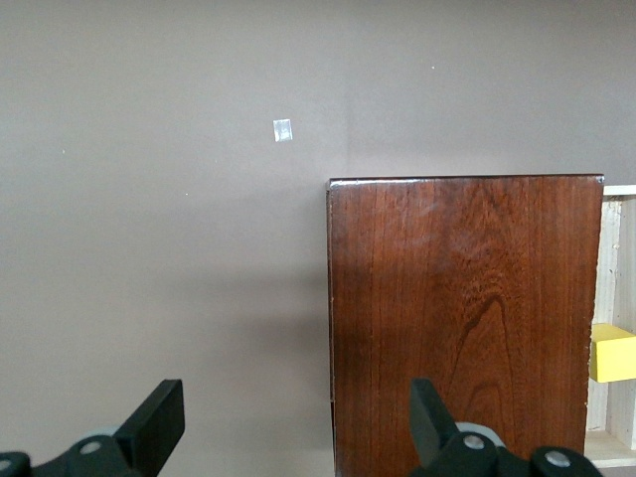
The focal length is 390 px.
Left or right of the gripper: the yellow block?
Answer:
right
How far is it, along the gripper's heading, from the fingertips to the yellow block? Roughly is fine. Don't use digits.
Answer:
twenty-five centimetres
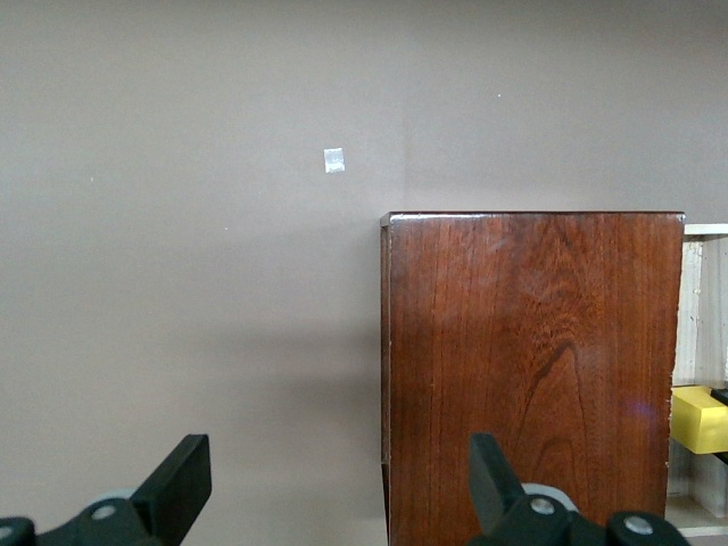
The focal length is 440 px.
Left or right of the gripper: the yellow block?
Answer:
right
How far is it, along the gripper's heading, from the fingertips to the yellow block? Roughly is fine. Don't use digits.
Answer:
twenty-six centimetres
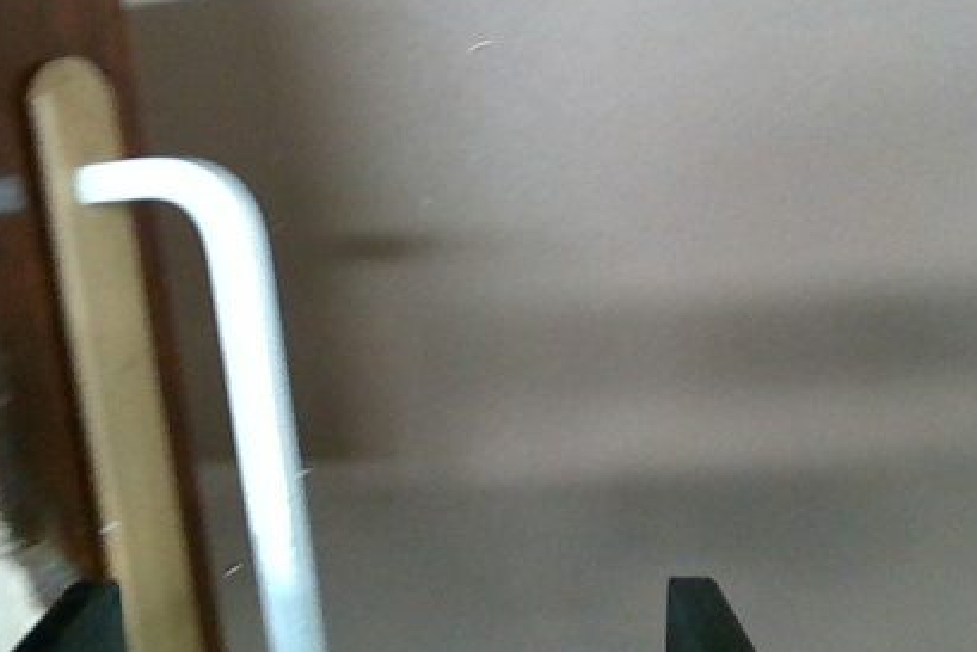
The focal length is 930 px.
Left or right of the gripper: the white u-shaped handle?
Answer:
left
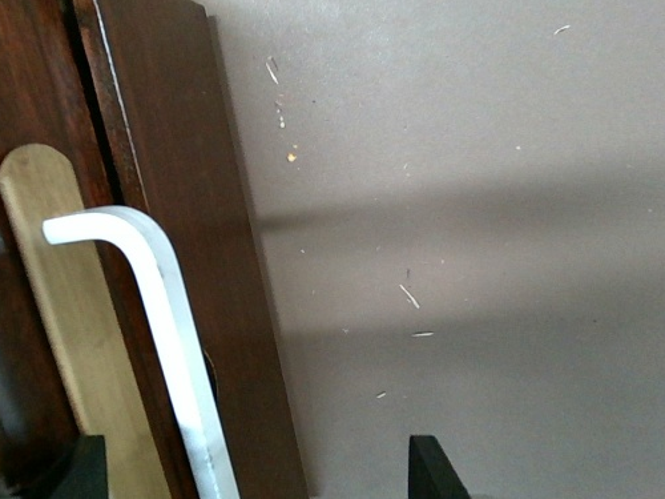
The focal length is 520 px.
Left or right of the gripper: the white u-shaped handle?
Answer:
left
